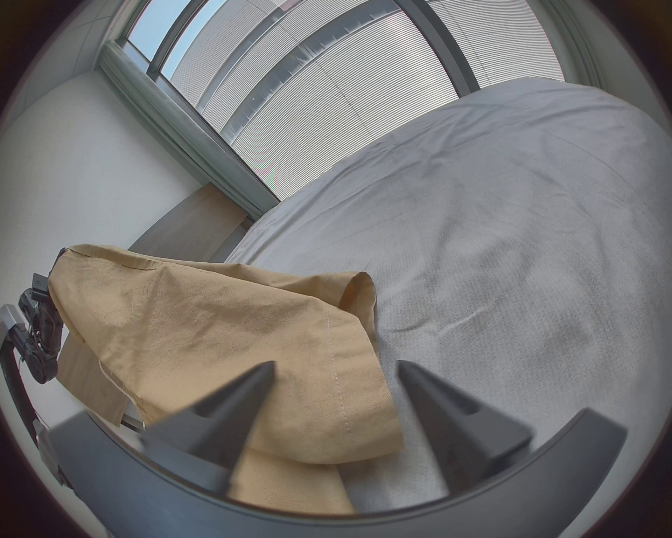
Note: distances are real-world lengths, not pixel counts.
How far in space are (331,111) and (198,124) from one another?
34.81 inches

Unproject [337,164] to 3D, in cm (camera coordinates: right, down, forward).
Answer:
(0.8, -53.6, 84.7)

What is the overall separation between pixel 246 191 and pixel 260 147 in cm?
30.9

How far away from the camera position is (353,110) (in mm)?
793

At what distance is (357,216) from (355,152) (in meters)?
0.692

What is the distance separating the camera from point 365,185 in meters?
0.367

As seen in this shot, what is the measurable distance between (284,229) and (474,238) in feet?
1.660

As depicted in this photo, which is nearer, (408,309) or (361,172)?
(408,309)

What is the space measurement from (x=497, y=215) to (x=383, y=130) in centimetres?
103.3

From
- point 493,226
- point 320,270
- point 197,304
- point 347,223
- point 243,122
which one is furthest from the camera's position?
point 243,122

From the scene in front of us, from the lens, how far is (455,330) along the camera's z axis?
0.098 metres

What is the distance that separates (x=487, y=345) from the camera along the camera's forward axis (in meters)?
0.079

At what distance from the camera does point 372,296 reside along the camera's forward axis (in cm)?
15.6

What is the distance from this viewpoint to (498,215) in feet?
0.402

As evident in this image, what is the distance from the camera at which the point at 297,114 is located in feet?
2.751

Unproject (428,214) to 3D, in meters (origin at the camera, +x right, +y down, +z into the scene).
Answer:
(0.104, -0.061, 0.184)

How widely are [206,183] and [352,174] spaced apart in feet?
3.981

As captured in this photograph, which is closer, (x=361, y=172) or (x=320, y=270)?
(x=320, y=270)

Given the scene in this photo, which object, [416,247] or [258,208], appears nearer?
[416,247]

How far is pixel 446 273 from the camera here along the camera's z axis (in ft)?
0.418

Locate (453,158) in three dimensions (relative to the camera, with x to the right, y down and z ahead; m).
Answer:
(0.186, -0.175, 0.227)

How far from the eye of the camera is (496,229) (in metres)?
0.117

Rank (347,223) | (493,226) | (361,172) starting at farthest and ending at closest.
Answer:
(361,172)
(347,223)
(493,226)
